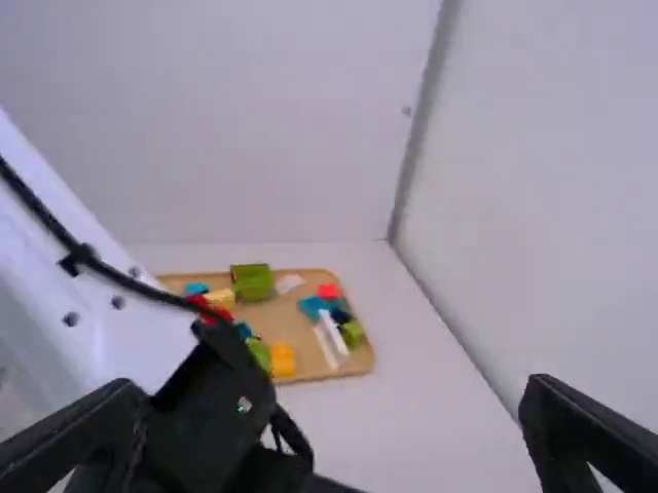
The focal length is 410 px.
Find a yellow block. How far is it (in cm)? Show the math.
Position in the image: (222, 298)
Endpoints: (207, 299), (234, 299)
Apparent size = 234 - 207 = 27 px
Real size ≈ 4.4 cm
Depth = focal length × real size / apparent size = 410 × 4.4 / 27 = 66.8 cm
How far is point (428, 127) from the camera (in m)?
0.85
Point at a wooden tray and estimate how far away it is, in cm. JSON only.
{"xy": [278, 320], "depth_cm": 67.6}
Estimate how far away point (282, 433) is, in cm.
22.7
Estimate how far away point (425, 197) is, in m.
0.86
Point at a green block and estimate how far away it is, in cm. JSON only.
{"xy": [353, 331], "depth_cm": 63.9}
